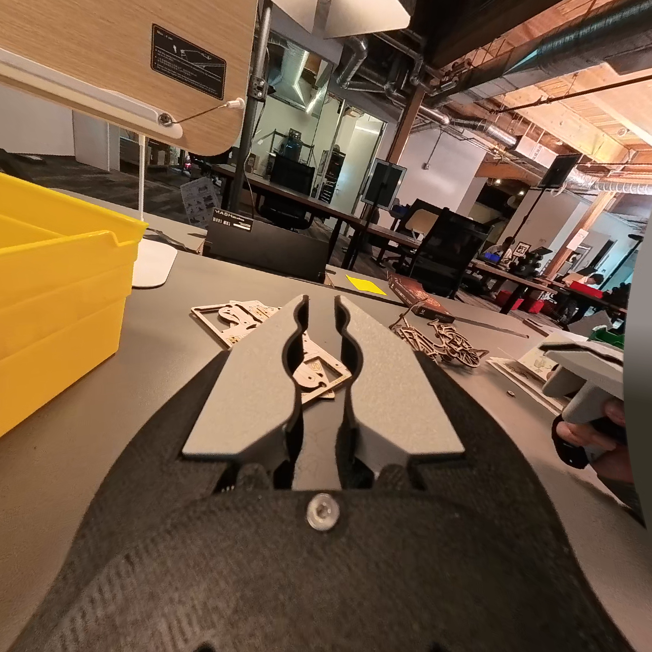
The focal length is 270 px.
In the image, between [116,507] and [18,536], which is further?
[18,536]

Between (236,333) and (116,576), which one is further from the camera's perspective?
(236,333)

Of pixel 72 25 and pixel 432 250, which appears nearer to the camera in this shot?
pixel 72 25

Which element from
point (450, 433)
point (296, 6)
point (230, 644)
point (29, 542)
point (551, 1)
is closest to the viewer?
point (230, 644)

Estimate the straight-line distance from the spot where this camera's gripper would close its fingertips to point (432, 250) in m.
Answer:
2.269

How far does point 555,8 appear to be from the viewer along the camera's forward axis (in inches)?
111.20

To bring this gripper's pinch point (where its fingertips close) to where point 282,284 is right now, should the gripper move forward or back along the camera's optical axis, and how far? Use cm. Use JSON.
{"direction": "forward", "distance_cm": 31.1}

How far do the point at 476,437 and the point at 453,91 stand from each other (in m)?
5.528

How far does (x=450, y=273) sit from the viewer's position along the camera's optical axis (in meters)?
2.296

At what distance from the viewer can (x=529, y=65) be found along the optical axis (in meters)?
2.869

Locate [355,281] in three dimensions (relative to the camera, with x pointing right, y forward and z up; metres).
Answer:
(0.068, 0.637, 0.104)

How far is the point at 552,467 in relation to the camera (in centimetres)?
27.0

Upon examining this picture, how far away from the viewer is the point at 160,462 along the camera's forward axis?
0.062 metres

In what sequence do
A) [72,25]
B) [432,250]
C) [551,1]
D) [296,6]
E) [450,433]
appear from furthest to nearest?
1. [551,1]
2. [432,250]
3. [296,6]
4. [72,25]
5. [450,433]

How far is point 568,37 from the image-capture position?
2.453 metres

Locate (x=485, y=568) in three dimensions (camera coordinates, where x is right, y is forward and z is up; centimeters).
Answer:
(2.5, 4.4, -3.9)

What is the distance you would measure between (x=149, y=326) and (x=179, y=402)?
215 millimetres

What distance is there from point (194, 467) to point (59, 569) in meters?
0.109

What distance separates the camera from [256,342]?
99mm

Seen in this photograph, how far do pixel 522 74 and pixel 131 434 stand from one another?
4674mm

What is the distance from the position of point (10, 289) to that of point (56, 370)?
0.066 m

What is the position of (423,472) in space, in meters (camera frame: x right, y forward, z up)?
(0.022, 0.061, -0.033)

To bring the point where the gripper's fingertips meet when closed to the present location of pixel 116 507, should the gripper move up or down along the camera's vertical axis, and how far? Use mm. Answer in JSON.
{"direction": "down", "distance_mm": 51}

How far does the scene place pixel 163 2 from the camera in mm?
269

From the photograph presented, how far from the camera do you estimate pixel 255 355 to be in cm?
9.4

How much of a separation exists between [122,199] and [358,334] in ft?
12.742

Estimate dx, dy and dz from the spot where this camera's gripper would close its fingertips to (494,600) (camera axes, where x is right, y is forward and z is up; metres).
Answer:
(0.025, -0.112, -0.056)
